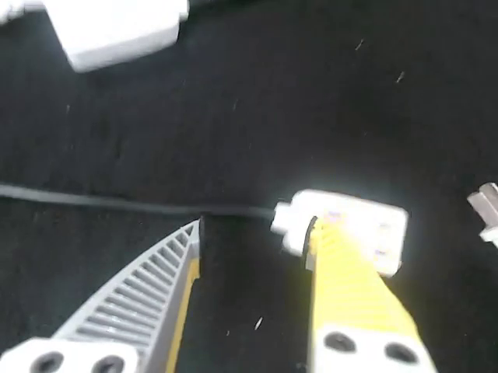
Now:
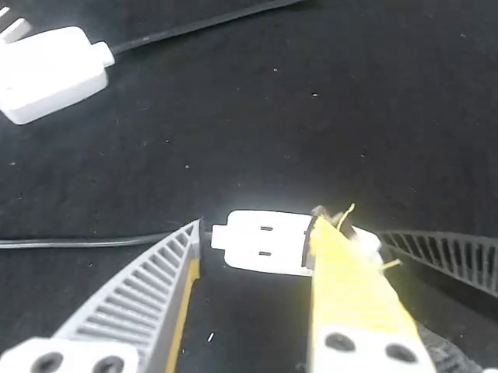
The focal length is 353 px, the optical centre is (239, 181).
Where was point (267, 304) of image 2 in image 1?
hidden
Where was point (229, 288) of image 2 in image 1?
[280, 273]
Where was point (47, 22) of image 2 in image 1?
out of view
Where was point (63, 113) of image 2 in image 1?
[125, 62]
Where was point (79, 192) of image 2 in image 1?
[135, 149]
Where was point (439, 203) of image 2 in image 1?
out of view
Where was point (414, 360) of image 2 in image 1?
on the gripper
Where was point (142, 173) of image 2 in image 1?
[201, 138]
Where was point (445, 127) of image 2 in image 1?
out of view
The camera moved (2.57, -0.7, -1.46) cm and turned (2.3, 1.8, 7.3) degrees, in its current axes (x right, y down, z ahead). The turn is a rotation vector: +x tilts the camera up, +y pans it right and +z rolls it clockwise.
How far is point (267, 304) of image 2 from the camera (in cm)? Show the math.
Same point in image 1: hidden, so can't triangulate
Depth by eye ≈ 18.7 cm
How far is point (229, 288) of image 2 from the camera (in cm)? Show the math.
Same point in image 1: (280, 273)
Lens distortion: small
With the camera's turn undone = (280, 273) rotated by (-2.3, -1.8, -7.3) degrees = (282, 283)
Parallax in x = 282 - 229 = 53 px
Pixels from centre = 282 - 239 = 43 px
Depth = (focal length * move right - pixels from centre * move ahead) / parallax = (353 * 2.57 - 43 * (-1.46)) / 53 = (907.21 - (-62.78)) / 53 = 969.99 / 53 = 18.3 cm
